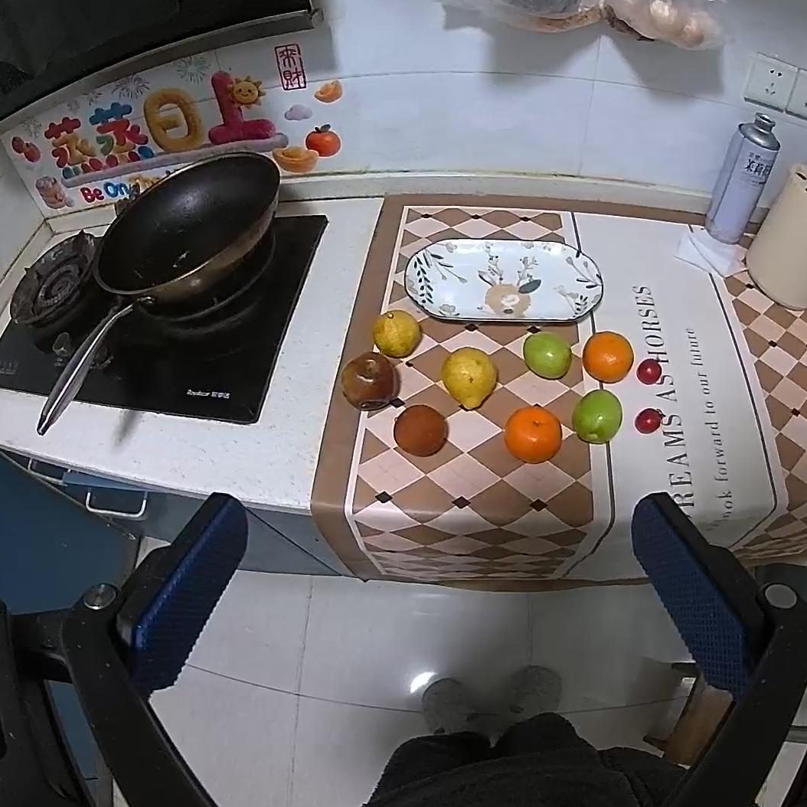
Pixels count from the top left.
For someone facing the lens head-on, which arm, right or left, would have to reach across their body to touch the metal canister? Right.
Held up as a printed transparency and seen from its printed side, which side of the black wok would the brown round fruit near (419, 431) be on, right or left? Right.
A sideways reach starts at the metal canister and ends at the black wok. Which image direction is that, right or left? Left.
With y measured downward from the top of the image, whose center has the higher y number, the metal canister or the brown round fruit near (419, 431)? The brown round fruit.
